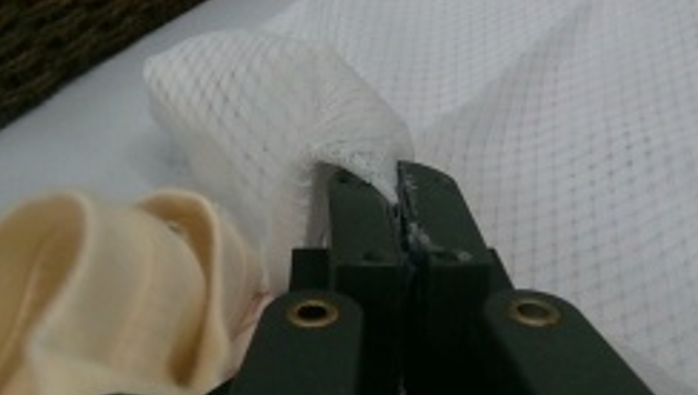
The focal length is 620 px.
(1) The spot at pixel 373,347 is how far from the camera, in cm? Digits only.
Solution: 8.2
(2) farther from camera: the spot at pixel 542,364 or the spot at pixel 24,90?
Solution: spot at pixel 24,90
(3) Depth of the spot at pixel 544,184 from the viewer, in cm? Digits only.
Solution: 21.0
(4) Give the depth of the spot at pixel 364,236 relative to the camera. (Unit: cm) Digits only.
Solution: 8.8
